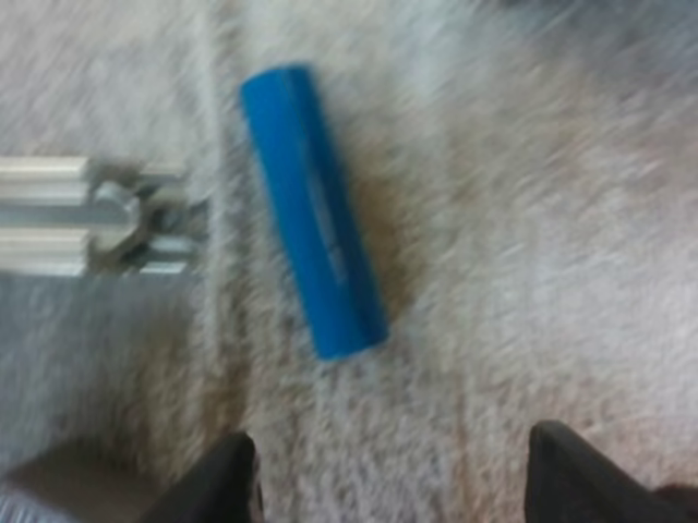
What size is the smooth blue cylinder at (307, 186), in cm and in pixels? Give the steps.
Physical span ≈ 6.5 cm
Edges: (273, 70), (356, 352)
Span in pixels = √((356 - 273)² + (352 - 70)²) = 294 px
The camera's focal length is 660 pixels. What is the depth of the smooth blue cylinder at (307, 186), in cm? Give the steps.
Distance = focal length · physical span / span in pixels = 660 · 6.5 / 294 = 14.6 cm
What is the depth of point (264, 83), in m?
0.15
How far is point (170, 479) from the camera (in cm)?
17.4
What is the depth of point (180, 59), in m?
0.16
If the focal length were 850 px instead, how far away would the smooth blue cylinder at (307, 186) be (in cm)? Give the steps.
Distance = focal length · physical span / span in pixels = 850 · 6.5 / 294 = 18.8 cm
